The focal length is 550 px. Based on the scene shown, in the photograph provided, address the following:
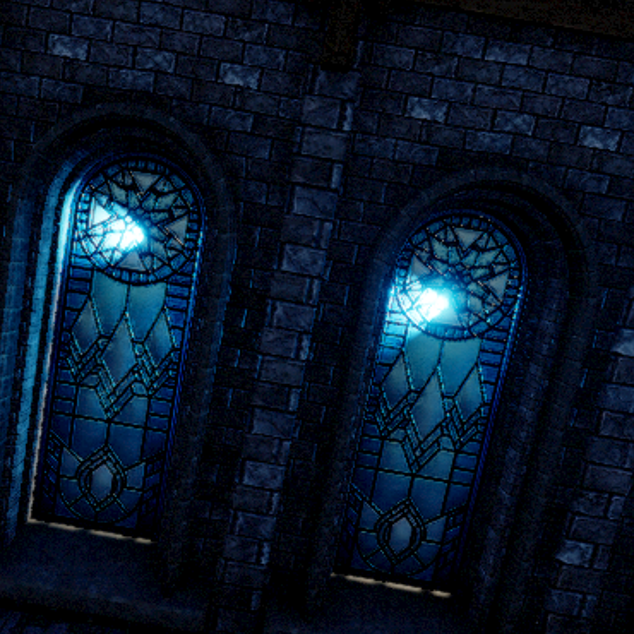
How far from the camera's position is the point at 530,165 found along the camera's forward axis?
476cm

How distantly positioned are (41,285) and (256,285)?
1.89 m

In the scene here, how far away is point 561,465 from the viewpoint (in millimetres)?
5196

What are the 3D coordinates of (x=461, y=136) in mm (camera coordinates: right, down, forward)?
(1166, -1504, 4674)

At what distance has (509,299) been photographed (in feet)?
17.5

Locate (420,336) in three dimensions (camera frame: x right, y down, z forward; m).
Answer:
(0.94, 0.18, 5.31)

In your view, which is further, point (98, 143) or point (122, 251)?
point (122, 251)

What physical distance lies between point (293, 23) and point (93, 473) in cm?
450

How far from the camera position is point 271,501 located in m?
4.95

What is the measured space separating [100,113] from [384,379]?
135 inches

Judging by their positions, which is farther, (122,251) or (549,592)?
(549,592)

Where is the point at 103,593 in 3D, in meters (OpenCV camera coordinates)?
(-1.87, 2.40, 4.64)

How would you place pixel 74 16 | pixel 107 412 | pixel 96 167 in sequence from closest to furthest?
pixel 74 16 → pixel 96 167 → pixel 107 412

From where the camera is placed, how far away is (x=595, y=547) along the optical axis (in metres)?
5.27

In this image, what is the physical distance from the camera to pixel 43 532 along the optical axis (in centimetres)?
513

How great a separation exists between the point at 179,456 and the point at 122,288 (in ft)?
5.37

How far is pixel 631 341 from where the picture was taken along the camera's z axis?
4999 mm

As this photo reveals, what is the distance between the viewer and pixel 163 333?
16.7ft

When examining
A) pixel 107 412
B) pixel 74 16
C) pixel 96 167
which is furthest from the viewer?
pixel 107 412

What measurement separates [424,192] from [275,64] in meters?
1.61

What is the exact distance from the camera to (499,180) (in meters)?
4.48

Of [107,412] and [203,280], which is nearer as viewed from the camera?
[203,280]

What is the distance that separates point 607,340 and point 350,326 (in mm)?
2209
